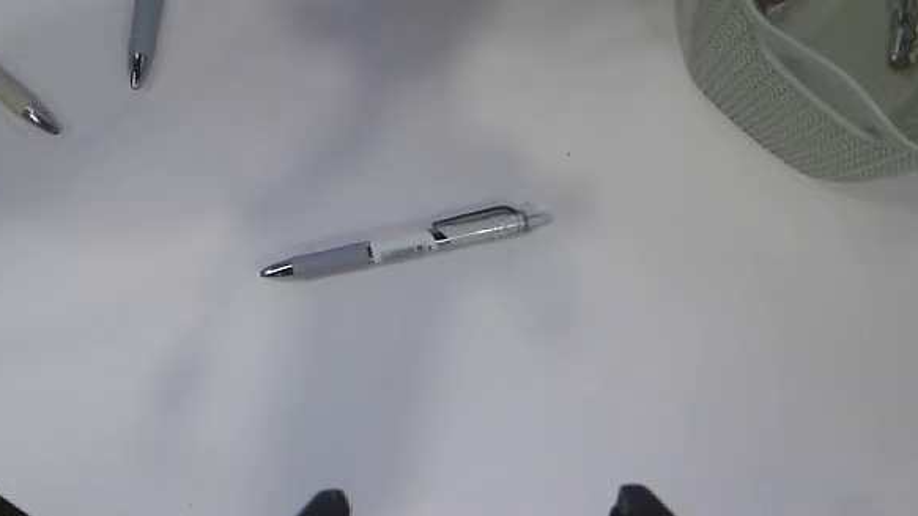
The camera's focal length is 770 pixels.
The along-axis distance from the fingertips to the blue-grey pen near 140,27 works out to 32.1 centimetres.
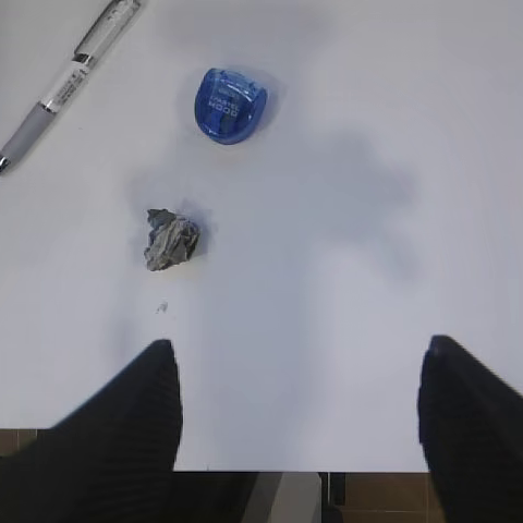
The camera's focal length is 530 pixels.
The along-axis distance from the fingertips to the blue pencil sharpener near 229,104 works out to 20.8 centimetres.
